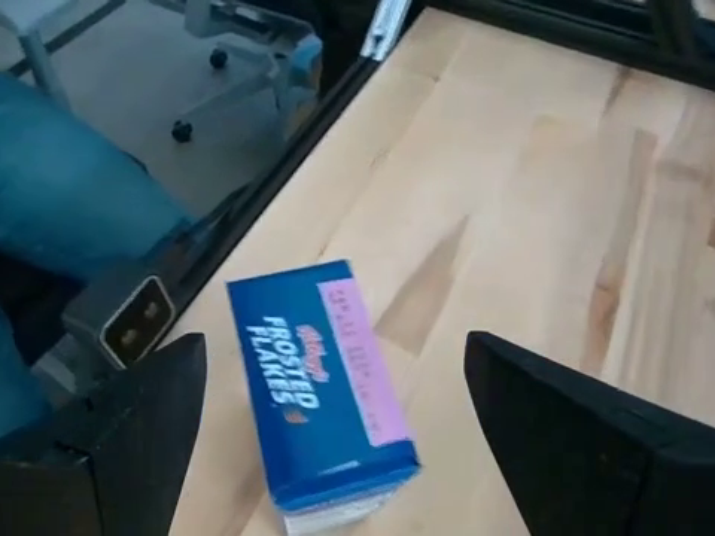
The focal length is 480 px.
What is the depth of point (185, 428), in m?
0.092
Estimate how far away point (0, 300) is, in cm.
67.3
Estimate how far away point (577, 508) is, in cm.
7.0
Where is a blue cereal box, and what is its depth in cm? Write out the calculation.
Pixel: (340, 459)
Endpoints: (254, 411), (388, 378)
Apparent size = √((388 - 254)² + (411 - 378)²) = 138 px
True size ≈ 4.1 cm
Depth = focal length · true size / apparent size = 480 · 4.1 / 138 = 14.3 cm
